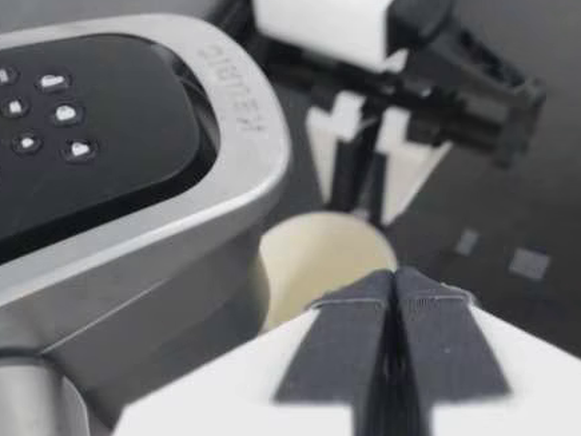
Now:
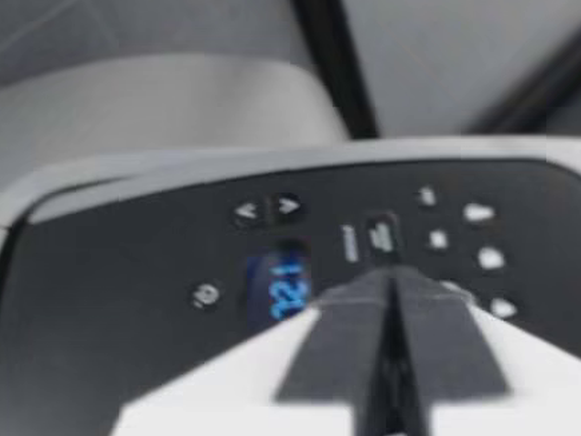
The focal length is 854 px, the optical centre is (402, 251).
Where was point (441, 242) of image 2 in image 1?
[17, 109]
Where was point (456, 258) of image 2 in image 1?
[32, 118]
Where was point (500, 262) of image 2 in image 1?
[75, 115]
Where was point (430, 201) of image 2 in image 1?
[6, 80]
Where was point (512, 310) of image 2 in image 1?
[86, 150]
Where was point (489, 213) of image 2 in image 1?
[63, 80]
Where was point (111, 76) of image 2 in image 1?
out of view
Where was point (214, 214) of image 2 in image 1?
out of view
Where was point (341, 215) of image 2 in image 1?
out of view
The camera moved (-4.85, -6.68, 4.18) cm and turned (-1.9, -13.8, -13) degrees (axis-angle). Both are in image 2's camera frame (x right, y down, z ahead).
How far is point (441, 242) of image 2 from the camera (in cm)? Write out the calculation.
In image 1: (17, 109)
Lens distortion: small
Corrected for the turn = (17, 109) rotated by (1.9, 13.8, 13) degrees = (282, 35)
Disparity in y = 35 - 242 = -207 px
Pixels from centre = 35 - 251 = -216 px
Depth = (focal length · move down - pixels from centre · move ahead) / disparity = (854 · (-6.68) - (-216) · 4.18) / (-207) = (-5704.72 - (-902.88)) / (-207) = -4801.84 / (-207) = 23.2 cm
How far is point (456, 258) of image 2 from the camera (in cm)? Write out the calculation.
In image 1: (32, 118)
Lens distortion: small
Corrected for the turn = (32, 118) rotated by (1.9, 13.8, 13) degrees = (293, 46)
Disparity in y = 46 - 258 = -212 px
Pixels from centre = 46 - 251 = -205 px
Depth = (focal length · move down - pixels from centre · move ahead) / disparity = (854 · (-6.68) - (-205) · 4.18) / (-212) = (-5704.72 - (-856.9)) / (-212) = -4847.82 / (-212) = 22.9 cm
